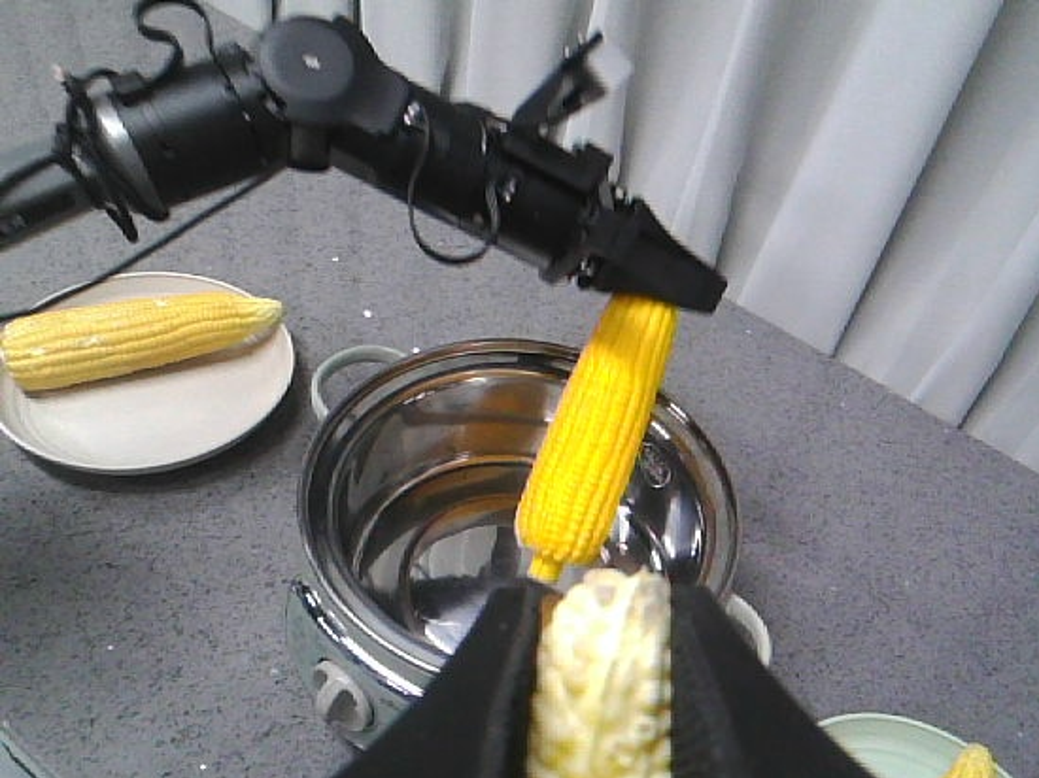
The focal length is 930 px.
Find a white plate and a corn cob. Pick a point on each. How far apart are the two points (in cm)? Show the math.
White plate: pixel (157, 420), depth ≈ 63.9 cm
Corn cob: pixel (61, 348), depth ≈ 62.0 cm
Offset across the image ≈ 7.2 cm
Depth offset = 63.9 - 62.0 = 1.9 cm
Straight-line distance = √(offset across the image² + depth offset²) = √(7.2² + 1.9²) = 7.4 cm
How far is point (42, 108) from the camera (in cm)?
86.6
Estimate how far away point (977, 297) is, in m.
0.74
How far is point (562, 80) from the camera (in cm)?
45.6
